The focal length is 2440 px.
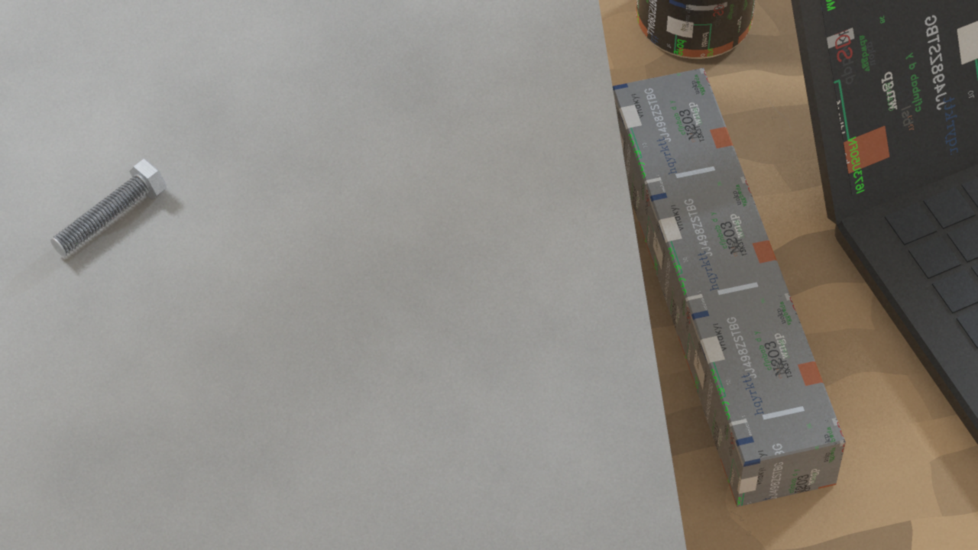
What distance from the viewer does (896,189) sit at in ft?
3.398

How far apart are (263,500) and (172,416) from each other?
0.044 metres

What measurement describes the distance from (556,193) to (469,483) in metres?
0.117

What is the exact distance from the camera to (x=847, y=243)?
3.371 feet

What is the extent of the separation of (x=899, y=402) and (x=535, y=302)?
243 millimetres

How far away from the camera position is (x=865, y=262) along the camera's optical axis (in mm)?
1020

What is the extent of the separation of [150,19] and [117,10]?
0.043 feet

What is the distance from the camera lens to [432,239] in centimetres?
82.4

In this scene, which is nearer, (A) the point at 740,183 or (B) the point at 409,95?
(B) the point at 409,95

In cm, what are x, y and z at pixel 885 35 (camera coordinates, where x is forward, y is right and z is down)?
(100.2, 16.3, -9.8)

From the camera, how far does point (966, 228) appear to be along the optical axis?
40.42 inches

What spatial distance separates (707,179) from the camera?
3.328 feet

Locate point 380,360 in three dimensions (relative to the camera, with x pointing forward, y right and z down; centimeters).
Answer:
(79.7, -3.5, 2.8)

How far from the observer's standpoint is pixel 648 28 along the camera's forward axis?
1.091m

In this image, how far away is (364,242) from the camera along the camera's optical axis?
82.4cm

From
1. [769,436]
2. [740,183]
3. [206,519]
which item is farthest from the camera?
[740,183]
